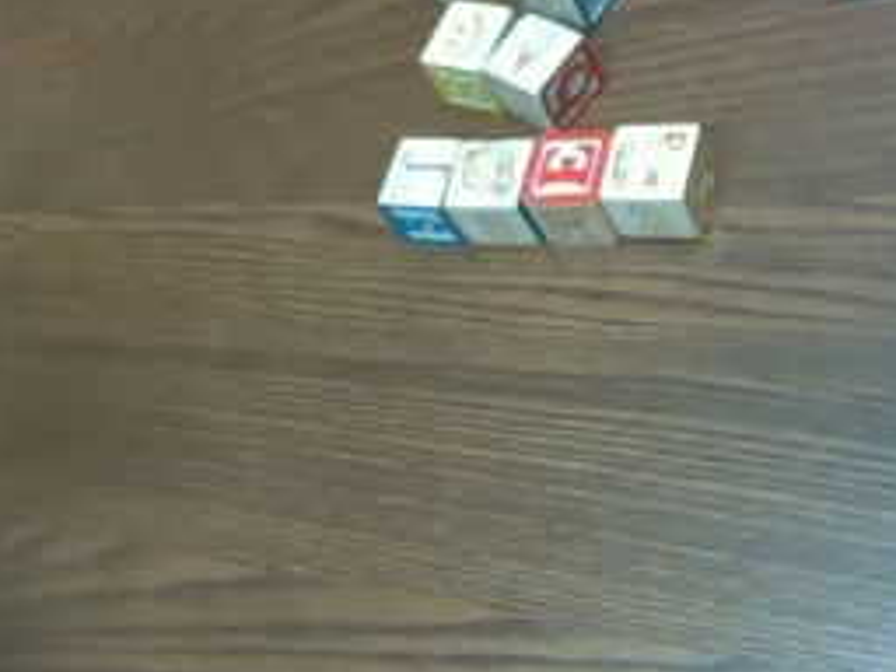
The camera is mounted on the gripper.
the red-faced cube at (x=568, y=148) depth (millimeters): 412
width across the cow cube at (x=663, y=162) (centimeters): 3.8
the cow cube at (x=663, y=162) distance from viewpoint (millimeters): 391
